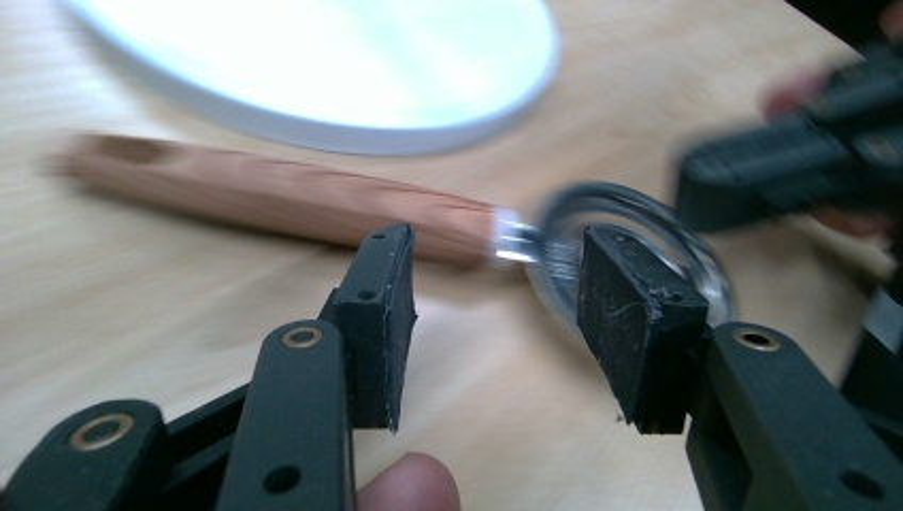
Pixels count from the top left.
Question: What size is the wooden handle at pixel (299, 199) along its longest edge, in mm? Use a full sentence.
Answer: Based on the photo, the length of the wooden handle at pixel (299, 199) is estimated at 114 millimetres.

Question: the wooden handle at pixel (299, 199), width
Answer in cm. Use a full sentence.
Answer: The real-world width of the wooden handle at pixel (299, 199) is close to 1.9 centimetres.

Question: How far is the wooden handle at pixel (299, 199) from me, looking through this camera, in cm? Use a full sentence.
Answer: Along the camera's viewing axis, the wooden handle at pixel (299, 199) is 12.4 centimetres out.

